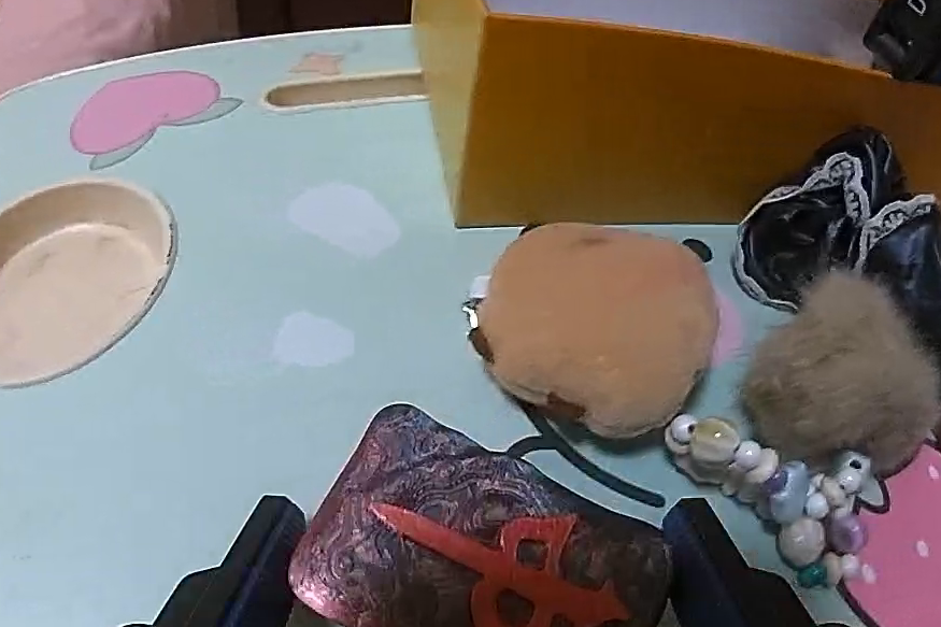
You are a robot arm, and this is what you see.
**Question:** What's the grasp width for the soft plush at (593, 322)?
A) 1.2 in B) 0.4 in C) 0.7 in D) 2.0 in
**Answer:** D

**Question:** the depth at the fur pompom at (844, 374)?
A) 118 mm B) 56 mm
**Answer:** A

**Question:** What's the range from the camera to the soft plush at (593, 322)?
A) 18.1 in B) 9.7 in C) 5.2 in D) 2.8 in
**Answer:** C

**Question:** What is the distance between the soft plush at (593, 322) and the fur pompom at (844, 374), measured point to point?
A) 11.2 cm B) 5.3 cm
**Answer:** B

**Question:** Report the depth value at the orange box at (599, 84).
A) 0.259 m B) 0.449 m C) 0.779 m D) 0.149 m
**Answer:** D

